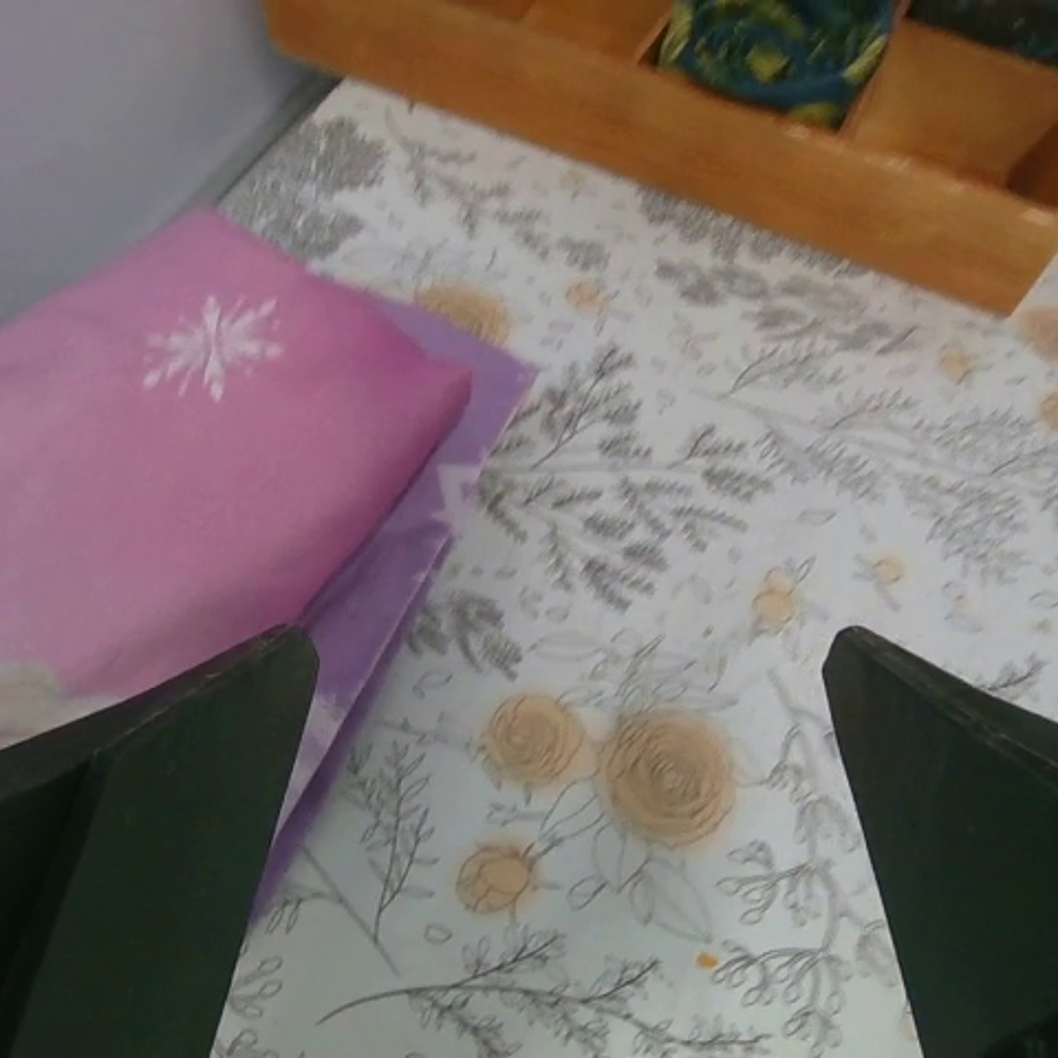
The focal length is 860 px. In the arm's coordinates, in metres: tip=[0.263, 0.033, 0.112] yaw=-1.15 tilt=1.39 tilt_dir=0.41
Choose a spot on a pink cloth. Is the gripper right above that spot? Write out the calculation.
Pink cloth: at (131, 483)
Where the gripper would land: (548, 792)
Error right in the image ≈ -0.114 m
Error up in the image ≈ 0.070 m
Image right, in the arm's axes = (cos(yaw), sin(yaw)) = (cos(-1.15), sin(-1.15)) = (0.408, -0.913)
Image up, in the arm's axes = (-sin(yaw), cos(yaw)) = (0.913, 0.408)
Move = error right × image right + error up × image up = -0.114 × (0.408, -0.913) + 0.070 × (0.913, 0.408) = (0.017, 0.133) m
Target = tip + move = (0.263, 0.033) + (0.017, 0.133) = (0.280, 0.166) m
Length of the move = √(0.017² + 0.133²) = 0.134 m
Lined up (within 0.02 m)? 0.134 ≥ 0.02, so no
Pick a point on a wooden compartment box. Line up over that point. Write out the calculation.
Wooden compartment box: at (889, 181)
Where the gripper would land: (548, 792)
Error right in the image ≈ 0.120 m
Error up in the image ≈ 0.211 m
Image right, in the arm's axes = (cos(yaw), sin(yaw)) = (cos(-1.15), sin(-1.15)) = (0.408, -0.913)
Image up, in the arm's axes = (-sin(yaw), cos(yaw)) = (0.913, 0.408)
Move = error right × image right + error up × image up = 0.120 × (0.408, -0.913) + 0.211 × (0.913, 0.408) = (0.242, -0.023) m
Target = tip + move = (0.263, 0.033) + (0.242, -0.023) = (0.505, 0.010) m
Length of the move = √(0.242² + (-0.023)²) = 0.243 m
Lined up to begin with (within 0.02 m)? 0.243 ≥ 0.02, so no
